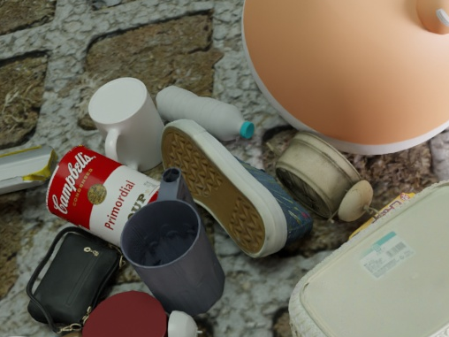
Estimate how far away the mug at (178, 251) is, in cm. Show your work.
Edges: (163, 172), (218, 300)
True size ≈ 14.6 cm
Size in the image = √((218 - 163)² + (300 - 172)²) = 139 px
Focal length ≈ 810 px
Distance = focal length · true size / size in the image = 810 · 14.6 / 139 = 85.1 cm
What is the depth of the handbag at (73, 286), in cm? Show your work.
Edges: (97, 237), (43, 323)
True size ≈ 11.3 cm
Size in the image = √((97 - 43)² + (323 - 237)²) = 102 px
Distance = focal length · true size / size in the image = 810 · 11.3 / 102 = 89.7 cm
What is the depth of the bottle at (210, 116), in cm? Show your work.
Edges: (155, 97), (254, 132)
True size ≈ 12.7 cm
Size in the image = √((254 - 155)² + (132 - 97)²) = 105 px
Distance = focal length · true size / size in the image = 810 · 12.7 / 105 = 98.0 cm
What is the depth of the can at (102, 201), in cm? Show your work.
Edges: (64, 155), (154, 200)
True size ≈ 11.2 cm
Size in the image = √((154 - 64)² + (200 - 155)²) = 101 px
Distance = focal length · true size / size in the image = 810 · 11.2 / 101 = 89.8 cm
